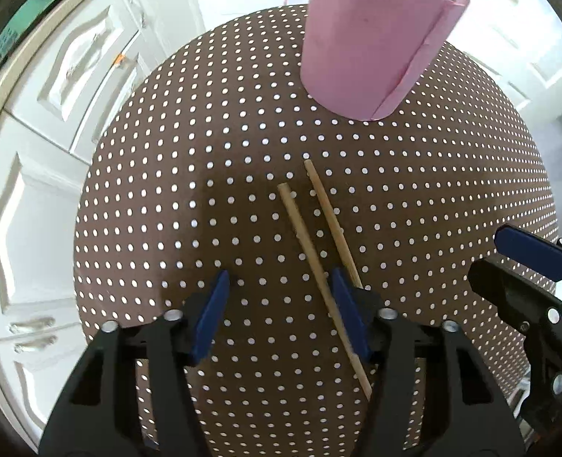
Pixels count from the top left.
Which object lies further away from the lens, pixel (141, 379) or pixel (191, 52)? pixel (191, 52)
How far would I have to move to get from pixel (375, 250) to pixel (193, 270) in a straight line? Give it in cm. 9.5 cm
what depth is pixel (193, 270) at
Give it in cm. 10.9 cm
